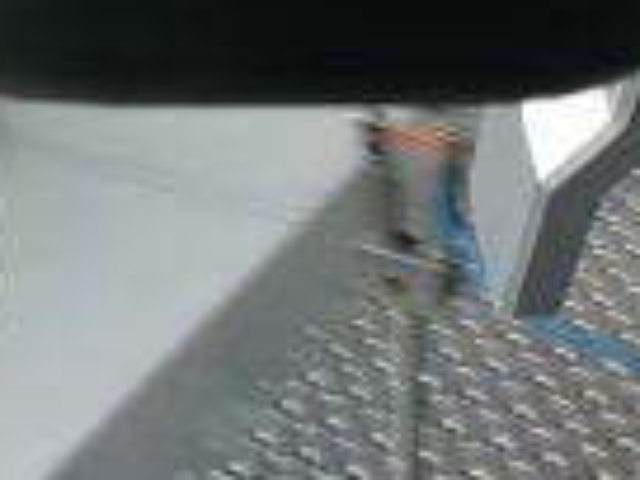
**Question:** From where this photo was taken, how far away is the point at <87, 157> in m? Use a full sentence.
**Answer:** The distance between the lens and the point at <87, 157> is 2.02 m.

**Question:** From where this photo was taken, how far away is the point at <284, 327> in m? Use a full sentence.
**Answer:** The distance between the lens and the point at <284, 327> is 0.62 m.

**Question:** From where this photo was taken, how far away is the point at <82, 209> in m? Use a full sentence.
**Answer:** The distance between the lens and the point at <82, 209> is 1.95 m.

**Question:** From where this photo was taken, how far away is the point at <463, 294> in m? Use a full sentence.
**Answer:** The distance between the lens and the point at <463, 294> is 0.63 m.

